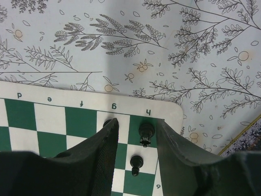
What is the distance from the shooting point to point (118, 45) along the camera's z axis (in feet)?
0.571

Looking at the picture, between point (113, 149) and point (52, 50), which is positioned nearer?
point (113, 149)

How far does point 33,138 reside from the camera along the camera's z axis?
22.1 centimetres

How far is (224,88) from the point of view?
171 millimetres

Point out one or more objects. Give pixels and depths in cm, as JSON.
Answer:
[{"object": "black pawn", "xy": [136, 163], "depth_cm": 20.0}, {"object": "black rook", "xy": [146, 132], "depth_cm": 18.3}]

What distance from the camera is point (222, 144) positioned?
18.8 cm

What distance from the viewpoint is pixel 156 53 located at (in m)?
0.171

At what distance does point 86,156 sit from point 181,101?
0.133 m

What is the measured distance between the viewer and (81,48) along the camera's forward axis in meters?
0.180

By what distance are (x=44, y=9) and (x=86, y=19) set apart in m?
0.043

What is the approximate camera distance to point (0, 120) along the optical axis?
219 mm

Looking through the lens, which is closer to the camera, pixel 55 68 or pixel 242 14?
pixel 242 14

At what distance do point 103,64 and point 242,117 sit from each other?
154mm

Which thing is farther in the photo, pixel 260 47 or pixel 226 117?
pixel 226 117

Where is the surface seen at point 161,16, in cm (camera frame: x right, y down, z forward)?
(2.9, -7.5, 16.0)

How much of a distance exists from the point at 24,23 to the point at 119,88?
0.115m

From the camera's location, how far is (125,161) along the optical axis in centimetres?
21.1

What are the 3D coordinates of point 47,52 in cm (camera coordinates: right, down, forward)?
(-8.6, -4.7, 18.7)
